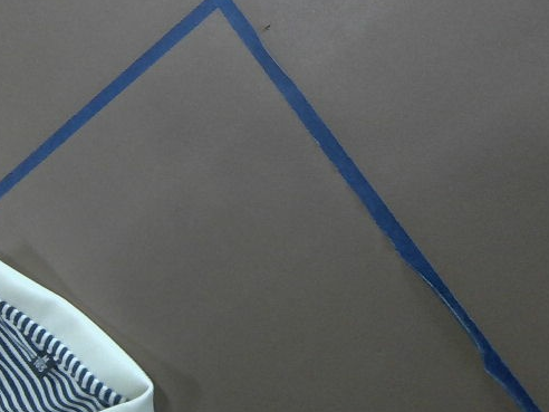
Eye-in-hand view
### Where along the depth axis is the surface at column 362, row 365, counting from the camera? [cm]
about 27.6cm

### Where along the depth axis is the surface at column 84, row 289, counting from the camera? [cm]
about 32.9cm

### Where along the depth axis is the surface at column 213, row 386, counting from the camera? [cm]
about 30.0cm

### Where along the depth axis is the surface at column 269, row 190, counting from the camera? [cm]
about 29.8cm

